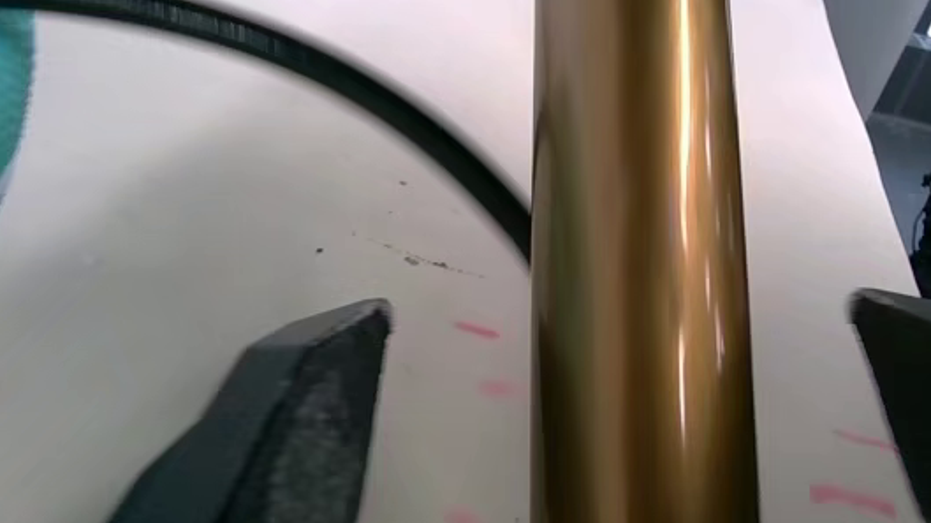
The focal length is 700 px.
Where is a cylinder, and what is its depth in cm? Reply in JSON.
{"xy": [641, 266], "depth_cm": 8.2}
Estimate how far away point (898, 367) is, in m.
0.09
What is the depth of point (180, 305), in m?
0.17
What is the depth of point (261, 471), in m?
0.06
